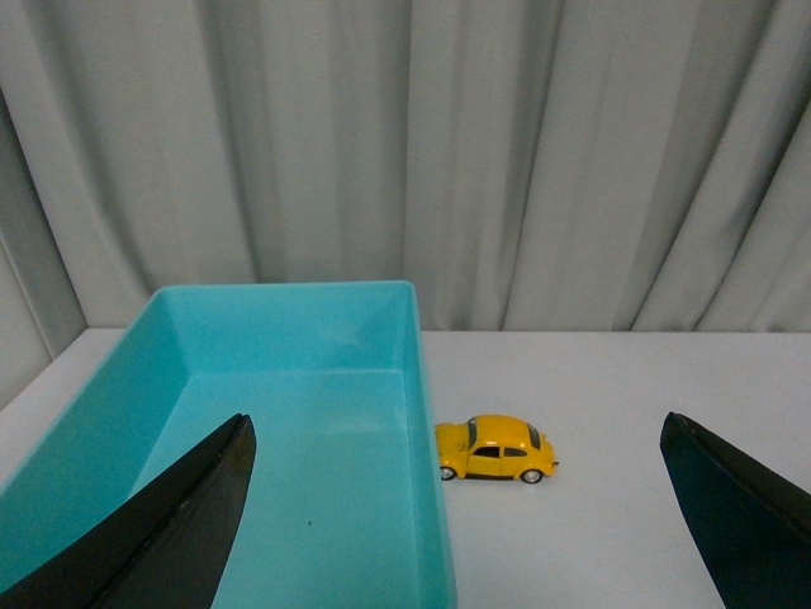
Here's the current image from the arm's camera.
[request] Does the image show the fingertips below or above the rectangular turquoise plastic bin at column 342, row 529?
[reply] above
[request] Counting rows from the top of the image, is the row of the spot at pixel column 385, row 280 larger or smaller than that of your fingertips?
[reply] smaller
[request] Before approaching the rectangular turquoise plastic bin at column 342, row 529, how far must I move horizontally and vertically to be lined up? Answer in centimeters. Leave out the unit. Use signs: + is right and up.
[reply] -5.3, -24.6
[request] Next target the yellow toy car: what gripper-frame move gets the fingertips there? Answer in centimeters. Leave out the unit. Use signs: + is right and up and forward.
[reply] +6.6, -21.5, +20.8
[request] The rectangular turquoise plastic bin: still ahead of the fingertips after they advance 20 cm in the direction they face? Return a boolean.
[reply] false
